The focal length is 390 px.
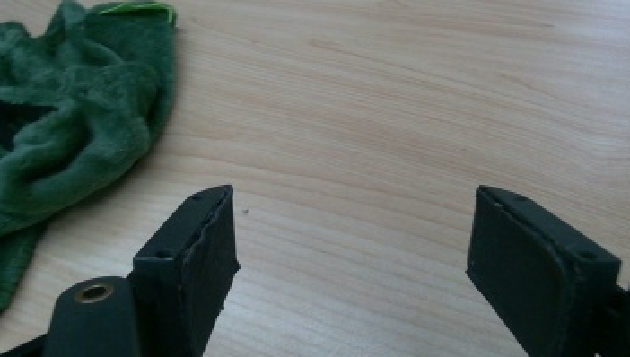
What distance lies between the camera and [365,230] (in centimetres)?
16.4

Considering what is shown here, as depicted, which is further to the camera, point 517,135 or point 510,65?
point 510,65

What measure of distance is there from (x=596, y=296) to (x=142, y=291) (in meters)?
0.078

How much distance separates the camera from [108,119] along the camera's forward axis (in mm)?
181

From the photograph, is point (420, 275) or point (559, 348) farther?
point (420, 275)

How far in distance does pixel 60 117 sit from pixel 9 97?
4.0 centimetres

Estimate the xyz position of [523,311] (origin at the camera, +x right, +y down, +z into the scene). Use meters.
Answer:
(0.043, 0.027, 0.079)

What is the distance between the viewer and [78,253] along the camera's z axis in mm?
168

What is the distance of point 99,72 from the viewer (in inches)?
7.75

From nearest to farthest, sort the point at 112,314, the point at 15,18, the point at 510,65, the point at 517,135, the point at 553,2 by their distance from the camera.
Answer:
the point at 112,314 < the point at 517,135 < the point at 510,65 < the point at 553,2 < the point at 15,18

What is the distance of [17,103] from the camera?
183mm

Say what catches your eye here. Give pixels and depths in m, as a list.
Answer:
- garment [38, 142]: 0.165 m

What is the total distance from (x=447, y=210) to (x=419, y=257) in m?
0.026

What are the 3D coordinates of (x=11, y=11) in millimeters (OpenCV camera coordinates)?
(-232, -128, 301)

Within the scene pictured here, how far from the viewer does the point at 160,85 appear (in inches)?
8.37

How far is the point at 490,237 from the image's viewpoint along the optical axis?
91mm

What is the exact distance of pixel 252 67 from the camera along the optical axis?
0.238 m
